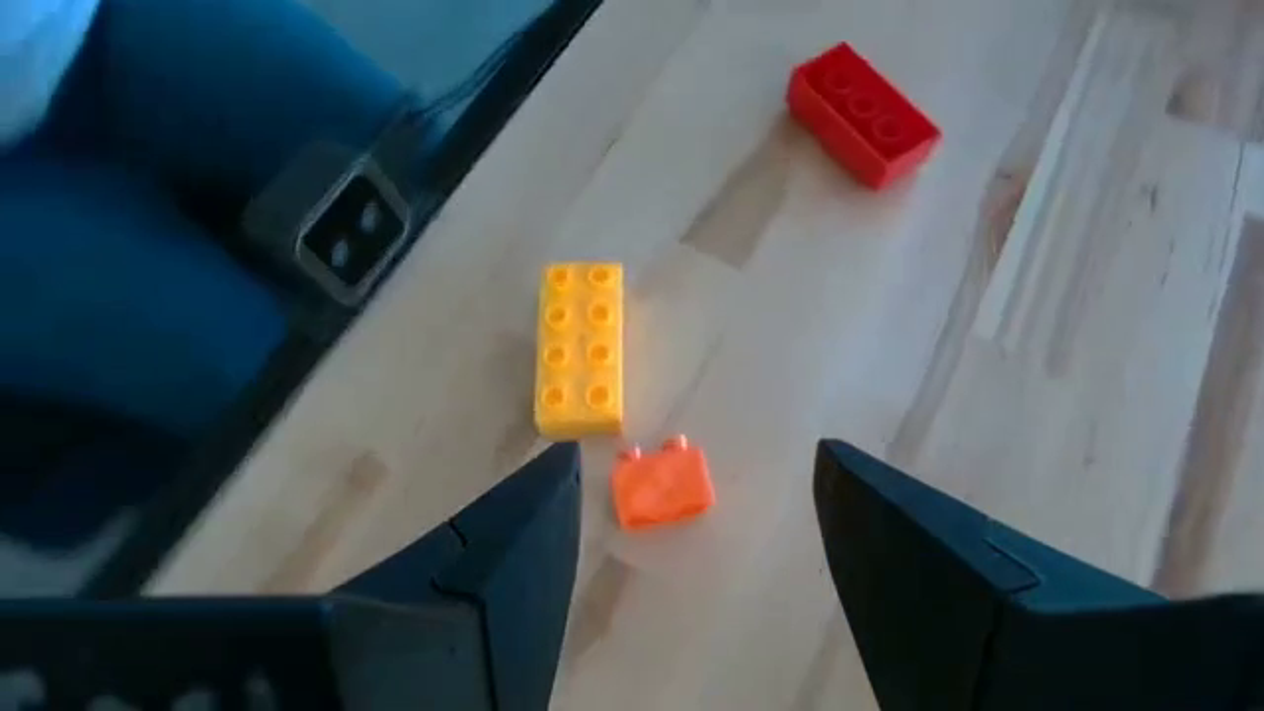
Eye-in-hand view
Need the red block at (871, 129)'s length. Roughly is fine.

I'd put the red block at (871, 129) at 68 mm.

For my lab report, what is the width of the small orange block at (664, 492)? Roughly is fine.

Probably around 31 mm.

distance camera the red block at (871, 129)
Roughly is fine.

It's 274 mm away.

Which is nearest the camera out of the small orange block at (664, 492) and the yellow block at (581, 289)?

The closer one is the small orange block.

